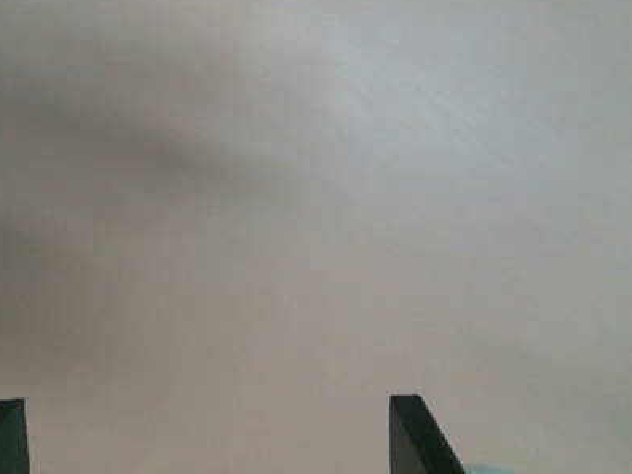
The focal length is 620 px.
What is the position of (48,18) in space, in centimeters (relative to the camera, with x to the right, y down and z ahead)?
(-19.1, -15.6, 41.3)

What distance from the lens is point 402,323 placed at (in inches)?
19.49

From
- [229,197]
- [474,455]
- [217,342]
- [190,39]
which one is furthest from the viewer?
[474,455]

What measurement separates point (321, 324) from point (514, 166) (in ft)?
0.61

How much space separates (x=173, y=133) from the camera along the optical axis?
0.44 meters

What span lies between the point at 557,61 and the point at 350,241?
19.6 cm

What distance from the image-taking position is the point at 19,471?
0.471ft

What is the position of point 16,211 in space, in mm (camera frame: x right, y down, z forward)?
(-228, -19, 450)

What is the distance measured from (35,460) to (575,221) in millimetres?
470

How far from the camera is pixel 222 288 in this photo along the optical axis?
478mm

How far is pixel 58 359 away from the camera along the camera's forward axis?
485mm

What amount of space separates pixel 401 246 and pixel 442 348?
90 millimetres

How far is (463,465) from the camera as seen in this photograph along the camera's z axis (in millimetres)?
532

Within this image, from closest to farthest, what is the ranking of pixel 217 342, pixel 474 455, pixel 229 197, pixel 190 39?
pixel 190 39 < pixel 229 197 < pixel 217 342 < pixel 474 455

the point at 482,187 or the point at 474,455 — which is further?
the point at 474,455

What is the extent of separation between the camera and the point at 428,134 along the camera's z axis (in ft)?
1.49

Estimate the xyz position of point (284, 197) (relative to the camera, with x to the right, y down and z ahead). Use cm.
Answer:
(-2.4, -3.0, 46.1)

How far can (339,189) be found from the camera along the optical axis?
1.516ft

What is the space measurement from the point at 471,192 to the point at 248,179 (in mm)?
165

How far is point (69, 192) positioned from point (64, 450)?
0.722 feet

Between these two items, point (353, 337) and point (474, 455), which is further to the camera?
point (474, 455)

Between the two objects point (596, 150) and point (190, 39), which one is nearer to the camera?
point (190, 39)

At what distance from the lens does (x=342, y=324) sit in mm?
492
